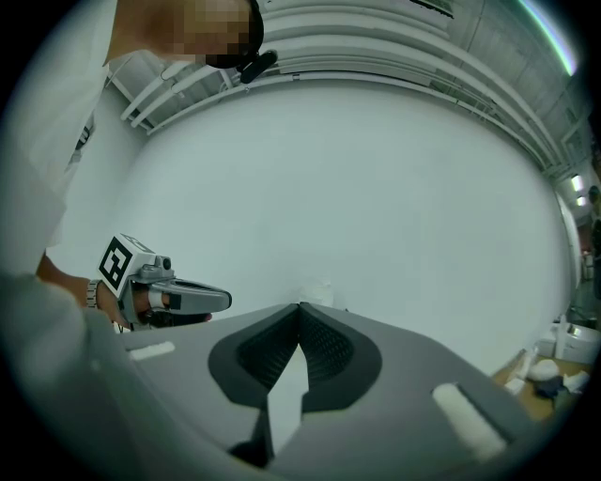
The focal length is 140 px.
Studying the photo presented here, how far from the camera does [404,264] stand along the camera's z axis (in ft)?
1.319

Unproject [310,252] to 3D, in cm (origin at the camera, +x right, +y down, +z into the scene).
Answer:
(2.9, 4.6, 45.6)

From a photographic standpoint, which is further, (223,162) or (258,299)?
(223,162)

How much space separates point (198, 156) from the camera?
70.3 cm

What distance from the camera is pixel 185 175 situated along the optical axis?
2.210 feet

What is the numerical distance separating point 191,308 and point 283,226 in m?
0.383

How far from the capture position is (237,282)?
0.460 m

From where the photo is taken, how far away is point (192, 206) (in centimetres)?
59.0

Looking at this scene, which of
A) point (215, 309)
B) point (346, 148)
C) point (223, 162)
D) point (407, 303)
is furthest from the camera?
point (223, 162)

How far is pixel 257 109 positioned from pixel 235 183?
2.194 ft

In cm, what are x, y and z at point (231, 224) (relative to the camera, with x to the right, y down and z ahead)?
(-27.6, -5.5, 52.6)

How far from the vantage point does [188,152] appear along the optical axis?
746 millimetres

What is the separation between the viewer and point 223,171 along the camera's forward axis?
2.021ft

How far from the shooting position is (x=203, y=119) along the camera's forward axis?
0.871 m

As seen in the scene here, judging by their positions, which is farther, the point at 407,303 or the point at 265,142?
the point at 265,142

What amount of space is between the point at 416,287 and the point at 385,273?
0.407ft

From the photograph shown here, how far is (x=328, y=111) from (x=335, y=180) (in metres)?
0.536
